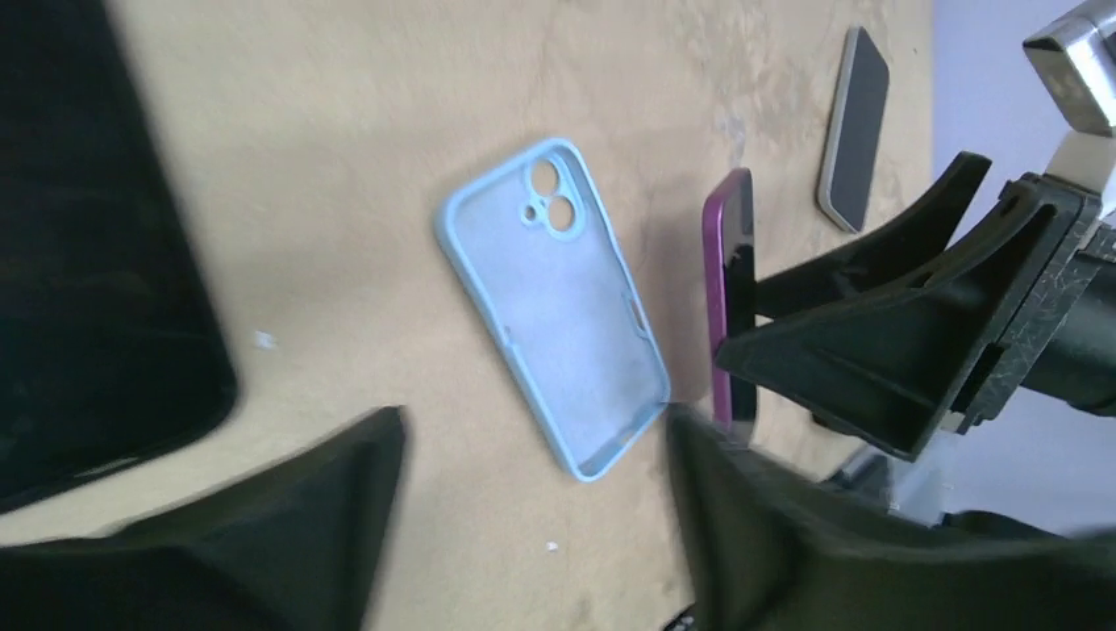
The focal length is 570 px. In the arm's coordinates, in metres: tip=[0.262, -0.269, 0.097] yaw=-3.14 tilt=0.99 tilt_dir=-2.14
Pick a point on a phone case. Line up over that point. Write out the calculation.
Phone case: pixel (544, 275)
Spot straight below the gripper: (399, 376)
Offset right in the image: about 0.067 m
Offset up in the image: about 0.040 m
Image right, in the arm's axes = (cos(yaw), sin(yaw)) = (cos(-3.14), sin(-3.14)) = (-1.000, -0.002)
Image up, in the arm's axes = (-sin(yaw), cos(yaw)) = (0.002, -1.000)
Move = offset right * image right + offset up * image up = 0.067 * (-1.000, -0.002) + 0.040 * (0.002, -1.000) = (-0.067, -0.040) m
New position = tip + move = (0.262, -0.269) + (-0.067, -0.040) = (0.195, -0.309) m
Distance to move = sqrt((-0.067)^2 + (-0.040)^2) = 0.078 m
Lined up before moving (within 0.02 m)? 0.078 >= 0.02, so no
